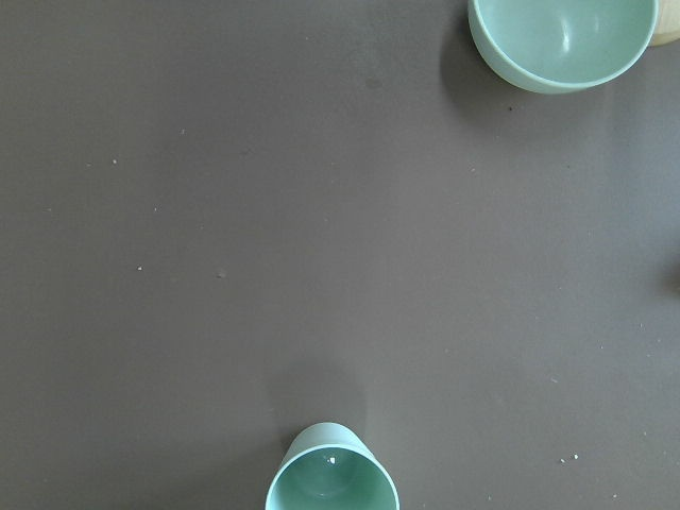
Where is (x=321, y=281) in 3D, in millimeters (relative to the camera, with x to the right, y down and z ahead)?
(-15, 21, 372)

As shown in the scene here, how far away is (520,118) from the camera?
39.1cm

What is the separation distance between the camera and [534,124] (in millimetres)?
392

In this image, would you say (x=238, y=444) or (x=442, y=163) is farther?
(x=442, y=163)

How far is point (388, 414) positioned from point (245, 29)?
0.31m

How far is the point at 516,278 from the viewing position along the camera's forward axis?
0.38 m

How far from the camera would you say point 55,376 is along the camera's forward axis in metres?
0.35

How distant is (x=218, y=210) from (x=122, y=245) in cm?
7.4

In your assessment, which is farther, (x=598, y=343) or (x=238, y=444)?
(x=598, y=343)

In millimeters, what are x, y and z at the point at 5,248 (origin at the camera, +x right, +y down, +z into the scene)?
(-244, -4, 357)

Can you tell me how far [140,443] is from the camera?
14.03 inches

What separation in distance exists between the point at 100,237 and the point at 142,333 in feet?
0.25

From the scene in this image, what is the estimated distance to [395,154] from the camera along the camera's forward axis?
38.2 centimetres

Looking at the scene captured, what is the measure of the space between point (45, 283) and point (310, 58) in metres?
0.26

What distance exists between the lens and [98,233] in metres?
0.36

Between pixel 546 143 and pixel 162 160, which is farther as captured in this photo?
pixel 546 143

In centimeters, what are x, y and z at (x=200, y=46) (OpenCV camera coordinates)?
(-10.8, -15.8, 37.5)

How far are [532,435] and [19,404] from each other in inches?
14.99

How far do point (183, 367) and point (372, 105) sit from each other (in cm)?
24.4

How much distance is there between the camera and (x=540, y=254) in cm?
38.7

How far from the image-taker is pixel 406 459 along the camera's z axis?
0.37 meters
